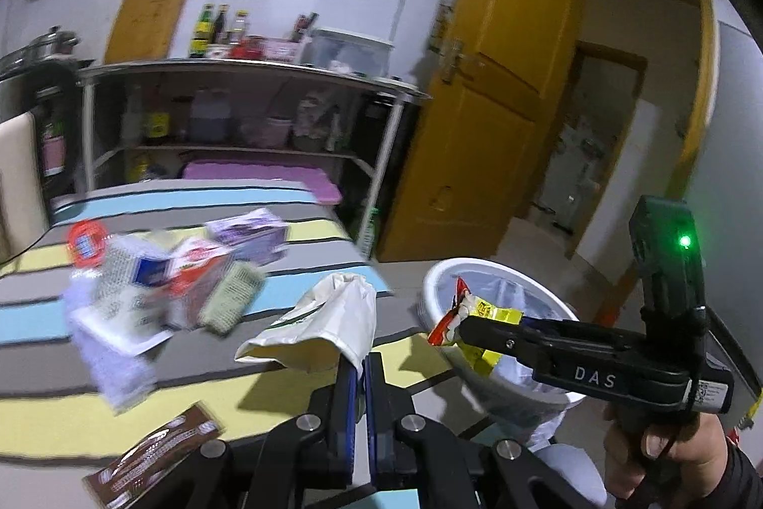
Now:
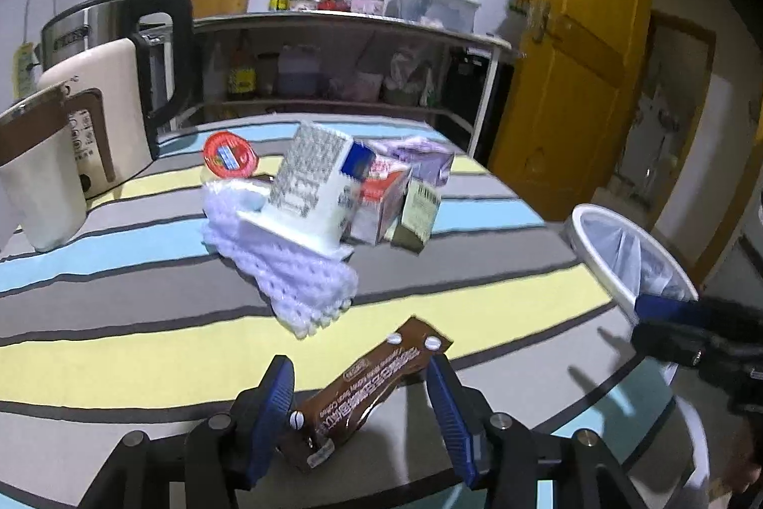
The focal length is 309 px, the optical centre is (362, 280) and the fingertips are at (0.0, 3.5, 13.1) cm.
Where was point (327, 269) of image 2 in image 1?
[124, 364]
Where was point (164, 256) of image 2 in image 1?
[38, 335]
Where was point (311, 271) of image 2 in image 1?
[115, 365]
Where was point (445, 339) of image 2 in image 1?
[218, 424]
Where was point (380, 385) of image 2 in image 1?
[157, 456]
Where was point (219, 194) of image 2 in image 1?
[76, 282]
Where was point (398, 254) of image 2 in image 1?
[207, 339]
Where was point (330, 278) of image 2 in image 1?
[126, 372]
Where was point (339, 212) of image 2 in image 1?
[136, 314]
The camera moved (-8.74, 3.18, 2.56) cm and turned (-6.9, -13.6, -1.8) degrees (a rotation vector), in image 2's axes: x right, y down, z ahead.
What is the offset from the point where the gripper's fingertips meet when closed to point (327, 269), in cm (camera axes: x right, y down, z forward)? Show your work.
Match in image 1: (124, 364)
Lens distortion: too large to triangulate
Depth by eye ~ 14.5 cm
Right of the camera = (x - centre x) * depth / focal length = (327 - 362) * 14.5 / 309 = -1.6 cm
Down from the camera = (y - centre y) * depth / focal length = (269 - 280) * 14.5 / 309 = -0.5 cm
From the fingertips = (right, down, depth) - fingertips = (-1.6, -0.5, 14.5) - (0.0, 3.5, 13.1) = (-1.6, -4.0, 1.4) cm
Between the fingers? no
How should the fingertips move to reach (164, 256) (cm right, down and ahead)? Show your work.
Match in image 1: (38, 335)
Lens distortion: too large to triangulate
Depth by eye ~ 17.5 cm
Right of the camera ~ -13.3 cm
Down from the camera ~ -1.6 cm
From the fingertips = (right, down, depth) - fingertips = (-13.3, -1.6, 17.5) - (0.0, 3.5, 13.1) = (-13.3, -5.1, 4.4) cm
Between the fingers? no
